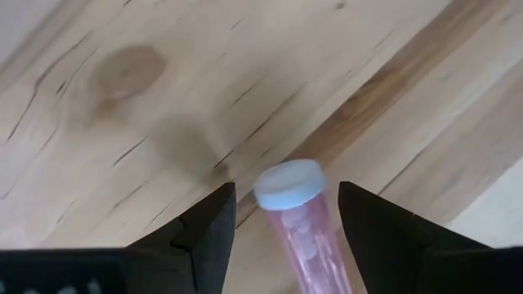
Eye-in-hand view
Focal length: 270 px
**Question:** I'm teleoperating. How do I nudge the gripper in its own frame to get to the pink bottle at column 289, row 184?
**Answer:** To get to the pink bottle at column 289, row 184: 0.1cm to the left, 0.3cm up and 0.1cm forward.

